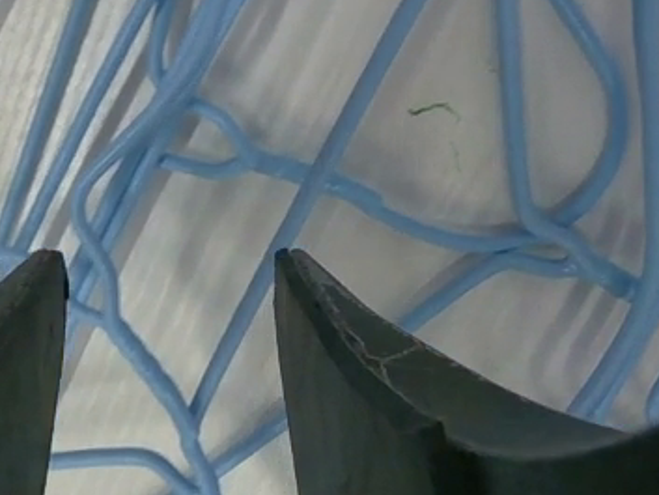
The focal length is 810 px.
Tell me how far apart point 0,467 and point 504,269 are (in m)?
0.13

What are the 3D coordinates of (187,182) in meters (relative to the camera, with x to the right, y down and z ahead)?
(-0.034, -0.015, 0.188)

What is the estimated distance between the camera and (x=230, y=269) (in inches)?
7.65

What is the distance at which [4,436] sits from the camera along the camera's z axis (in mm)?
91

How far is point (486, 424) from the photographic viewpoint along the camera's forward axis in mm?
76

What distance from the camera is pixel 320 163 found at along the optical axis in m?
0.19

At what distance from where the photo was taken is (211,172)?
0.19 meters

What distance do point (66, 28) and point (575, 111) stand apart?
0.376 ft

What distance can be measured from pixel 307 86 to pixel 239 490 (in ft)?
0.34

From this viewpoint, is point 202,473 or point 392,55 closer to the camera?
point 392,55

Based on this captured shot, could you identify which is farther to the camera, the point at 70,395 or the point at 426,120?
the point at 70,395

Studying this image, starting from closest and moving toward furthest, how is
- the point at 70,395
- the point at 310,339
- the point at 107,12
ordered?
the point at 310,339, the point at 107,12, the point at 70,395

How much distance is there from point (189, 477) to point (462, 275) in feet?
0.28

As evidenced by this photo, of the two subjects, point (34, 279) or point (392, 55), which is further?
point (392, 55)

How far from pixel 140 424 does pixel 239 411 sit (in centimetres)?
2.6

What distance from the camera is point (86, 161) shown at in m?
0.19

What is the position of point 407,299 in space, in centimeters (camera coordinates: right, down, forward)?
(1.7, 1.2, 19.6)

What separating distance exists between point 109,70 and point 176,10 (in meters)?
0.02

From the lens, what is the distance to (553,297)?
196 millimetres

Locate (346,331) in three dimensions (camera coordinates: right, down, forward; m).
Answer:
(0.002, 0.010, 0.104)

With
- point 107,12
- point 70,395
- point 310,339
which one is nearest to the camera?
point 310,339

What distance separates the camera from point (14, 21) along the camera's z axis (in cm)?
17.7

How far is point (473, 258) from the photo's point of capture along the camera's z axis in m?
0.19
